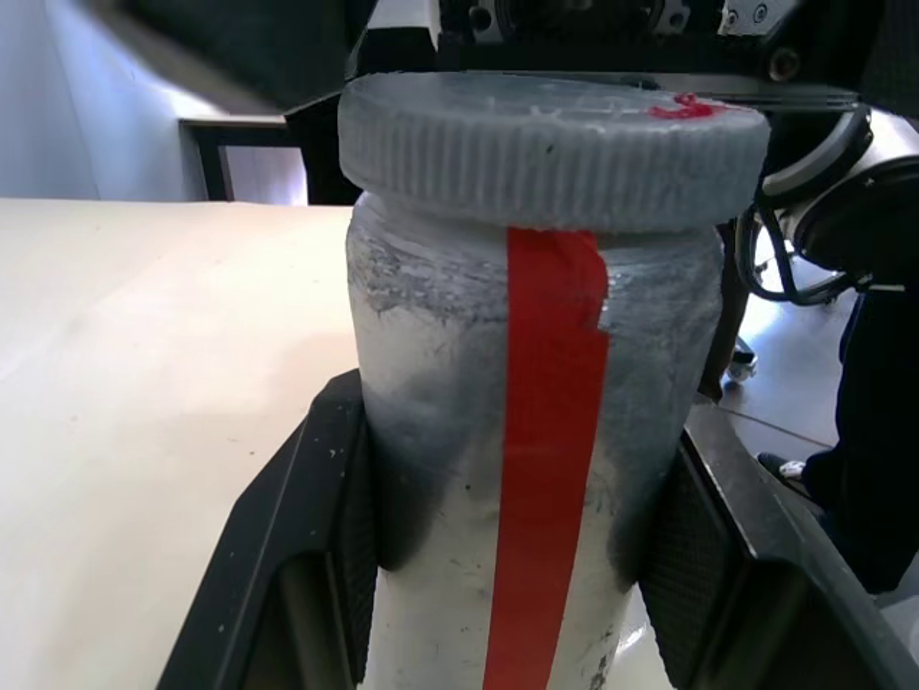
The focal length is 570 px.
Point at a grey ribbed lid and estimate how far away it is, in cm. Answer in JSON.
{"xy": [649, 168], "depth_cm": 5.5}
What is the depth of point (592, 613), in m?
0.077
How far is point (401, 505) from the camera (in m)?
0.072
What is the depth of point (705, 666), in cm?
6.3
